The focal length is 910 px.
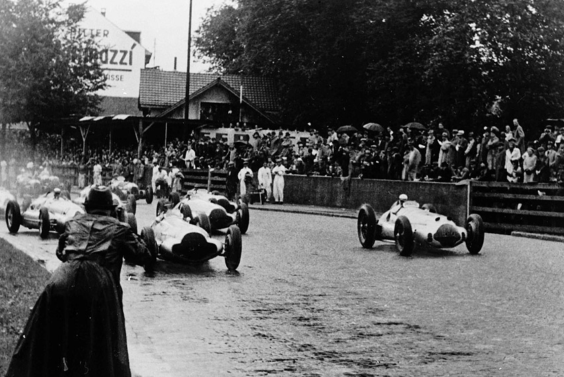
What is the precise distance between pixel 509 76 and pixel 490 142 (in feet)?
53.3

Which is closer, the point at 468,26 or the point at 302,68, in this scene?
the point at 468,26

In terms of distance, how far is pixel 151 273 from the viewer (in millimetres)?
13273

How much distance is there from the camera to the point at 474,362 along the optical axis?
8.30 meters

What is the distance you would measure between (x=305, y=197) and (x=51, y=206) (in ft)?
48.9

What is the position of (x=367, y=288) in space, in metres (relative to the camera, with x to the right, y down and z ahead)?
(1.20, 1.41, 12.80)

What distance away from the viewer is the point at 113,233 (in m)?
6.30

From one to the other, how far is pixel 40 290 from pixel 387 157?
19.2 m

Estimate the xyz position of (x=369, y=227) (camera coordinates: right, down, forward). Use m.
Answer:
(1.72, 0.77, 17.99)

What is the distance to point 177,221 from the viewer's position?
1484cm

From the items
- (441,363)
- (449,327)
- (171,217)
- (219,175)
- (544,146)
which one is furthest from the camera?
(219,175)

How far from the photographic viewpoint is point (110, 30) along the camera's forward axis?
7147 centimetres

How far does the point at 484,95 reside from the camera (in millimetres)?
41740

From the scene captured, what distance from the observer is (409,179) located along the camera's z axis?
91.2 ft

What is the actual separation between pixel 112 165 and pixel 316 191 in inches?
593

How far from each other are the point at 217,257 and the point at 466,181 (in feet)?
32.3

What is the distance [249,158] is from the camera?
35.2m

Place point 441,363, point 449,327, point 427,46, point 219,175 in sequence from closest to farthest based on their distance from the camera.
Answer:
1. point 441,363
2. point 449,327
3. point 219,175
4. point 427,46

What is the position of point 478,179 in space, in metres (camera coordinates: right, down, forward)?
(5.30, -0.24, 24.60)

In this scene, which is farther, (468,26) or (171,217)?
(468,26)

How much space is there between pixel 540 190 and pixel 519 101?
1968cm

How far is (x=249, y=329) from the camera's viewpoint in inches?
384

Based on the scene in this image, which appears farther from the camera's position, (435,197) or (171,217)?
(435,197)
